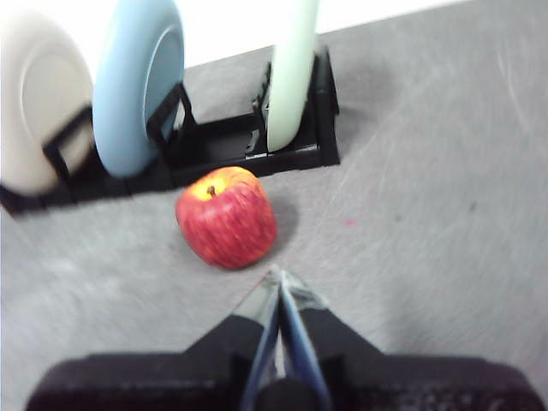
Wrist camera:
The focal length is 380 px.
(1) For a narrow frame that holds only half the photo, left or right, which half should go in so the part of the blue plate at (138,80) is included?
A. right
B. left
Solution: B
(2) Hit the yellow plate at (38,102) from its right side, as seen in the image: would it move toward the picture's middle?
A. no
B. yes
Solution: A
